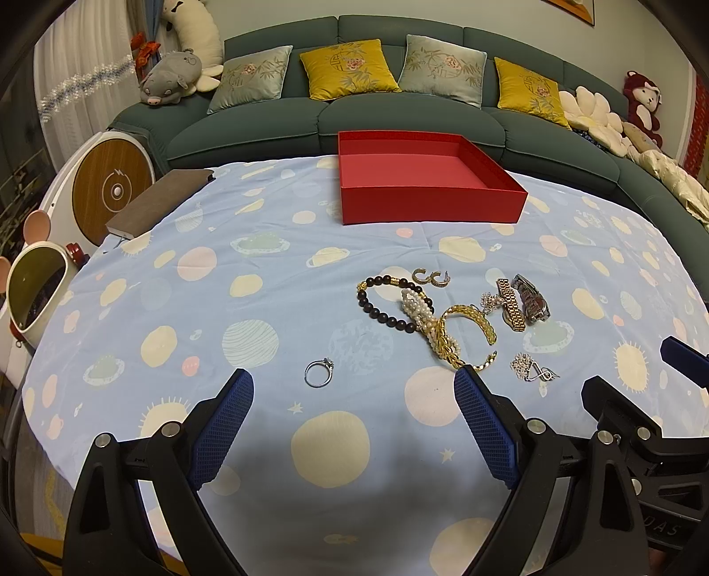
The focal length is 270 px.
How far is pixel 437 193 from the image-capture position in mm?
286

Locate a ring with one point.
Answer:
[318, 373]

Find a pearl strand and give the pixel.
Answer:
(423,315)

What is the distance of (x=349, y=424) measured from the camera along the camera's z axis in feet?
0.57

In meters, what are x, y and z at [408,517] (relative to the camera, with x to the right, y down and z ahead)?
(0.033, 0.137, 0.129)

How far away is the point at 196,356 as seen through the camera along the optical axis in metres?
0.20

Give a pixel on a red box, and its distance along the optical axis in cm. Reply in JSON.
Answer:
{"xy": [432, 177], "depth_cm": 40.3}

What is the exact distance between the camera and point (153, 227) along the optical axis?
13.59 inches

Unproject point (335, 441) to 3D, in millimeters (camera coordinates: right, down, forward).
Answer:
(-14, 96, 164)

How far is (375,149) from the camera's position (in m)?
0.46

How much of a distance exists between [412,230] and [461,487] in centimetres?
26.4

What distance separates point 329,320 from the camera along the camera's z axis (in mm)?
229

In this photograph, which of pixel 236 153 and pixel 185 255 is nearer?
pixel 185 255

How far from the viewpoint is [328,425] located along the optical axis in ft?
0.57

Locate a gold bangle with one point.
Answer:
(465, 332)

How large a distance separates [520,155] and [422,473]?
3.636 feet

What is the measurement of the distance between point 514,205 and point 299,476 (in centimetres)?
36.8

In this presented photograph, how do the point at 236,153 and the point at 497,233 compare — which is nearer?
the point at 497,233

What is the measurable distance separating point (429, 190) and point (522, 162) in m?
0.89

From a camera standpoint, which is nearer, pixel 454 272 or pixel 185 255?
pixel 454 272

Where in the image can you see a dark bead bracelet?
(377,301)

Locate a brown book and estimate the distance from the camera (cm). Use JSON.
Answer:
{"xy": [160, 202], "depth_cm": 37.8}

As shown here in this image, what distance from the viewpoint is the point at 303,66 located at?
1.01 meters
